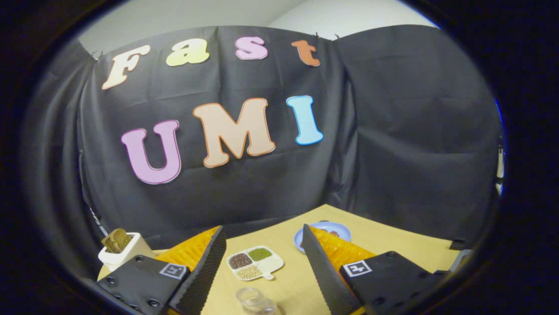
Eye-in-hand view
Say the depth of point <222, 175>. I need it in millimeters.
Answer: 642 mm
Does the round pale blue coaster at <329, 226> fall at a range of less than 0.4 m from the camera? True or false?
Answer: false
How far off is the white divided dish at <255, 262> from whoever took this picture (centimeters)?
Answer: 37.4 cm
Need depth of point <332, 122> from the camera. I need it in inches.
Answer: 36.0 in
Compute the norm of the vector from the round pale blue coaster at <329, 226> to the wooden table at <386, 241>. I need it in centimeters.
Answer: 22.6 cm
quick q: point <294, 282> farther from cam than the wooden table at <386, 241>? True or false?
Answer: false
